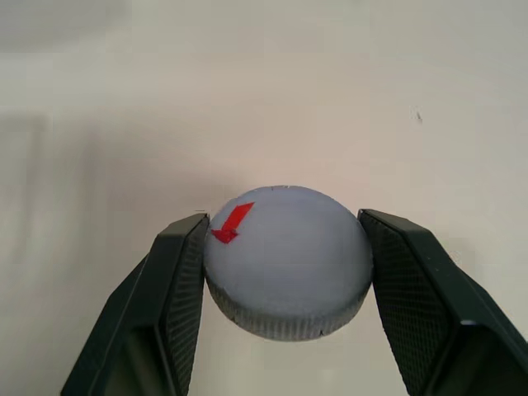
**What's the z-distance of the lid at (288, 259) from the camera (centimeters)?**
8.1 cm

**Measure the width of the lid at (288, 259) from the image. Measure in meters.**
0.045 m

